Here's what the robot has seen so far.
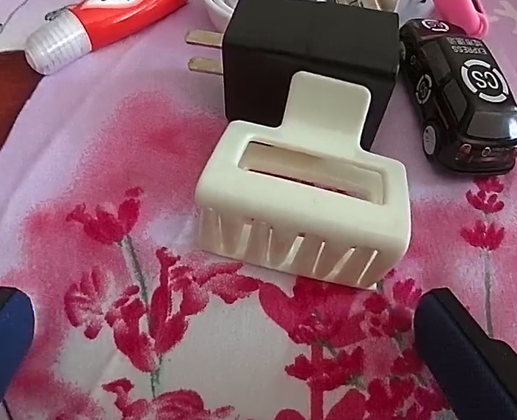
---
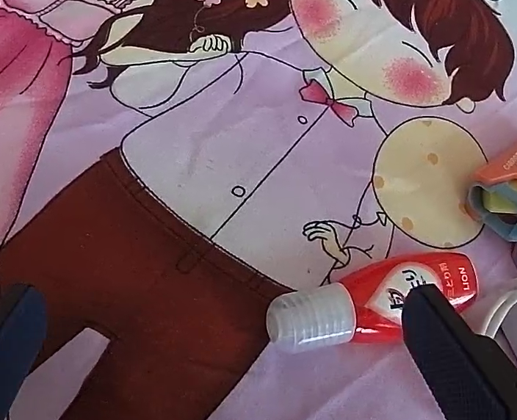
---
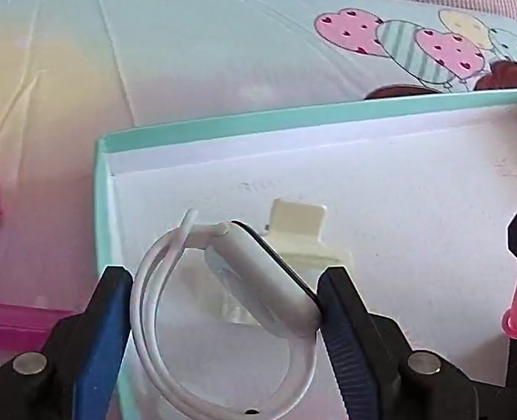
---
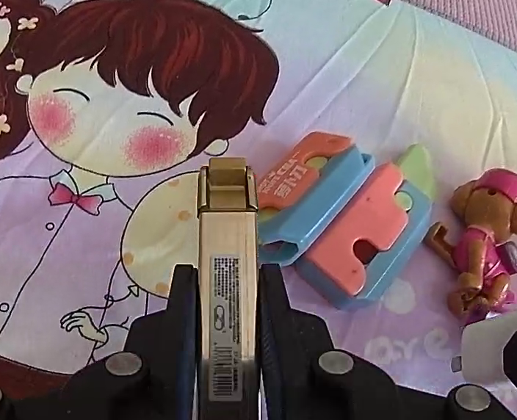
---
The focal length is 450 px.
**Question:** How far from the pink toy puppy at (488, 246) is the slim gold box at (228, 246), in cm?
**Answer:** 14.9 cm

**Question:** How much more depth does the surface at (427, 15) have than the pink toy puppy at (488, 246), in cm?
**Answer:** 14.2 cm

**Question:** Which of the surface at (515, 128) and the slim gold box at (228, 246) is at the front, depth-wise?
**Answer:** the slim gold box at (228, 246)

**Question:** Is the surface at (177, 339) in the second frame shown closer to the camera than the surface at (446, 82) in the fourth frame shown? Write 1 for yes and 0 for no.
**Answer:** 1

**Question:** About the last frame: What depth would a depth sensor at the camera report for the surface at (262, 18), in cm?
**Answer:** 27.9 cm

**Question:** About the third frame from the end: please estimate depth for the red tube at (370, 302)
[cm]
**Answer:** 13.3 cm

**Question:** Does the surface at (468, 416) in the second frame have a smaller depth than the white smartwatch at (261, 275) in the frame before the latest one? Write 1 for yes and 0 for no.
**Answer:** 1

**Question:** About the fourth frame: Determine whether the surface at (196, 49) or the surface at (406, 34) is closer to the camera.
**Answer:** the surface at (196, 49)

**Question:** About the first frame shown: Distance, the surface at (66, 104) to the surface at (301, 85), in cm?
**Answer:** 8.6 cm

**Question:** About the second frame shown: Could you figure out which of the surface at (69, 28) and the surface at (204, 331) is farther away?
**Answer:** the surface at (69, 28)

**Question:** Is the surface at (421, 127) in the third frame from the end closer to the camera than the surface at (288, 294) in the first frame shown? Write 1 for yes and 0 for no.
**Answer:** 0

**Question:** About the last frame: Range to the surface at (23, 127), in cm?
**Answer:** 20.3 cm

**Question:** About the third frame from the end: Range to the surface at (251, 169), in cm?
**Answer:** 15.7 cm

